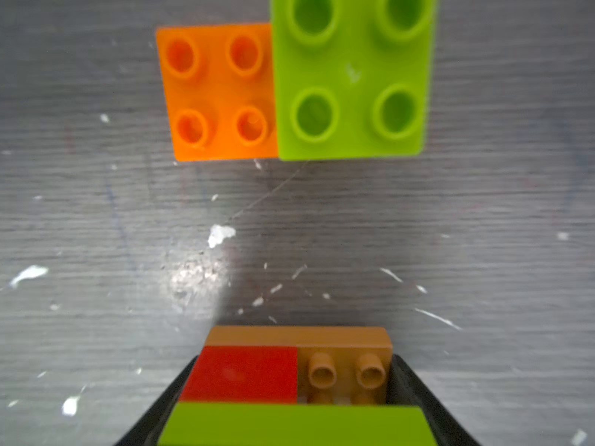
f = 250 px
> Which is closest to the camera between the spot at pixel (x=162, y=366) and the spot at pixel (x=222, y=18)? Use a full sentence.
The spot at pixel (x=162, y=366) and the spot at pixel (x=222, y=18) differ in depth, and the closer of them is the spot at pixel (x=222, y=18).
> Checking: how far is the spot at pixel (x=527, y=355) from my camera right now (meters)? Use a full sentence.
Relative to the camera, the spot at pixel (x=527, y=355) sits at a depth of 0.099 m.
> The spot at pixel (x=90, y=174) vs the spot at pixel (x=25, y=420), which is nearer the lens? Use a full sentence.
Comparing the spot at pixel (x=90, y=174) and the spot at pixel (x=25, y=420), the smaller distance from the camera belongs to the spot at pixel (x=90, y=174).
> Looking from the camera, how much further away is the spot at pixel (x=38, y=302) than the spot at pixel (x=135, y=78) (meters)? Use a full sentence.
From the camera, the spot at pixel (x=38, y=302) is more distant than the spot at pixel (x=135, y=78) by 0.023 m.
> I want to know how far the spot at pixel (x=162, y=366) is from the spot at pixel (x=527, y=355). Report lengths in meters. Use a full sentence.
The direct distance between the spot at pixel (x=162, y=366) and the spot at pixel (x=527, y=355) works out to 0.151 m.
